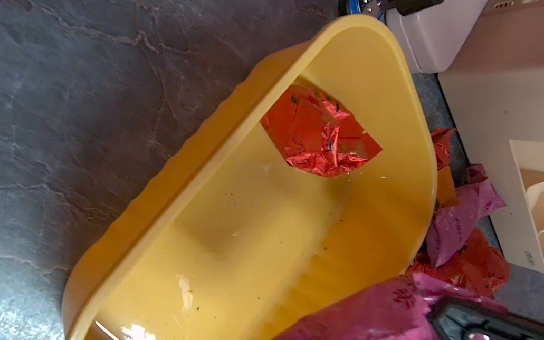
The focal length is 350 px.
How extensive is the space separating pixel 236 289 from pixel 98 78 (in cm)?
15.9

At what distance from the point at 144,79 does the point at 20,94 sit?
0.207ft

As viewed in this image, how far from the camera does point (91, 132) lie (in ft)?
0.563

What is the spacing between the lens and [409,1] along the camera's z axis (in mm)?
258

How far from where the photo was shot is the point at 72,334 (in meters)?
0.116

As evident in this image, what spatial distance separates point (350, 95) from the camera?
0.856 ft

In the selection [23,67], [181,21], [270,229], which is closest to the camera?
[23,67]

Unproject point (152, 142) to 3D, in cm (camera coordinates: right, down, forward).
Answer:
(-6.9, -1.5, 19.6)

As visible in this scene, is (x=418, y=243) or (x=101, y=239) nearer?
(x=101, y=239)

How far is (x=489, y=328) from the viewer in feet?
0.581

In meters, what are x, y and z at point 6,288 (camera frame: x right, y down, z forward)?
(-0.132, 0.055, 0.151)

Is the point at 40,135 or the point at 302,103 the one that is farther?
the point at 302,103

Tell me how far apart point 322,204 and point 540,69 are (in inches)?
7.43

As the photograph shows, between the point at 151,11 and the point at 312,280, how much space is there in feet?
0.678

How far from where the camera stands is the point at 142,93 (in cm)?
18.8

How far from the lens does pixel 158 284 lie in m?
0.205

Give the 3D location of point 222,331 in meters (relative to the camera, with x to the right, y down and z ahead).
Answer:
(-0.036, 0.107, 0.244)

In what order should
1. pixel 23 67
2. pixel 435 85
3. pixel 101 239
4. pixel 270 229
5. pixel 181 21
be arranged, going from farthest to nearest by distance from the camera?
pixel 435 85 → pixel 270 229 → pixel 181 21 → pixel 101 239 → pixel 23 67

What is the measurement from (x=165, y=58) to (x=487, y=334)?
0.199 meters

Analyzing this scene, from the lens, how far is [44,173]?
15.8 cm

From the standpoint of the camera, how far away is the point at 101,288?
0.121 meters

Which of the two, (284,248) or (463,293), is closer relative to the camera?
(463,293)

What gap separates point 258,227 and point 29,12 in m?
0.182
